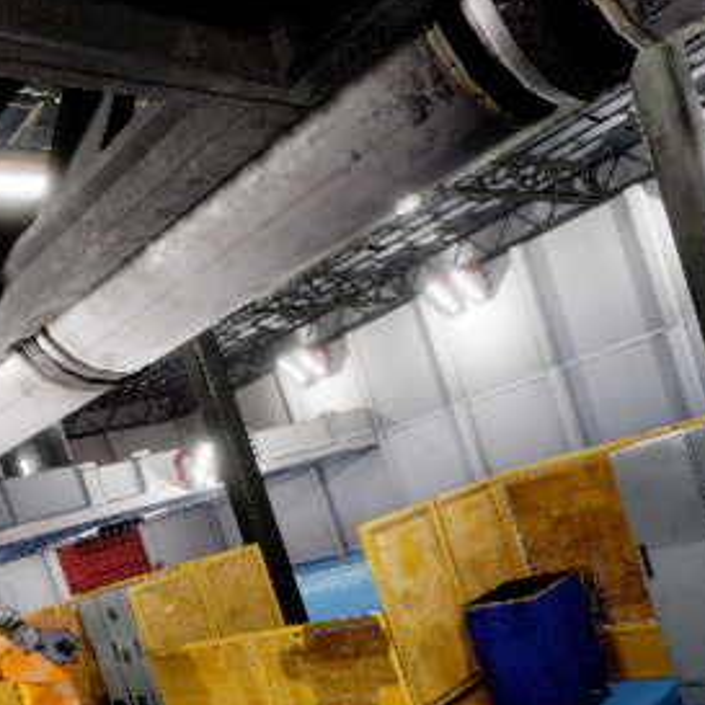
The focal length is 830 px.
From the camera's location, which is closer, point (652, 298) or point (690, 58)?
point (690, 58)

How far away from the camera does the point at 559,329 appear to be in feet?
84.0

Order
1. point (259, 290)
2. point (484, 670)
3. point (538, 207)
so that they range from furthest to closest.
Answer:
point (538, 207), point (484, 670), point (259, 290)

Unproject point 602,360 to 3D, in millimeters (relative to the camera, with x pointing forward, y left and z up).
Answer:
(24661, -7524, -342)

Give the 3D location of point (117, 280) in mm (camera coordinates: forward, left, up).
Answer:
(2575, 680, 185)

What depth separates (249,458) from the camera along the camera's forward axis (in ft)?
41.4

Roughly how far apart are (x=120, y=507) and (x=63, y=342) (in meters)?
21.4

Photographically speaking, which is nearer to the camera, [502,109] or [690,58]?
[502,109]

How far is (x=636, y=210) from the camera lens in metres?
23.5

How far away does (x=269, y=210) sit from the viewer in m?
2.17

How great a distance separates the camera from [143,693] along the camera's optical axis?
39.1 ft

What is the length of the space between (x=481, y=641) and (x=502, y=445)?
2065 centimetres

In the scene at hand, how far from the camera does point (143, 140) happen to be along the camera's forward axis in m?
2.19

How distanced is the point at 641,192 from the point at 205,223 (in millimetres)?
23033

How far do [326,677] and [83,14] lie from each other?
265 inches

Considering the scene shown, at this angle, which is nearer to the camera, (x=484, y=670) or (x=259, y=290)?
(x=259, y=290)

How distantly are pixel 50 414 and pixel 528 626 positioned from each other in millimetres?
4783

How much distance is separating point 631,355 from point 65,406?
22.7 metres

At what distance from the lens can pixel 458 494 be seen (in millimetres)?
7761

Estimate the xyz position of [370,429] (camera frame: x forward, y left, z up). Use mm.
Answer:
(30994, -731, -3049)

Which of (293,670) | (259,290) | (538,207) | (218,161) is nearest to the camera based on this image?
(218,161)

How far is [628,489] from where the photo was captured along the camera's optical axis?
6.40m

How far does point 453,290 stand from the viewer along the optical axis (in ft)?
92.5
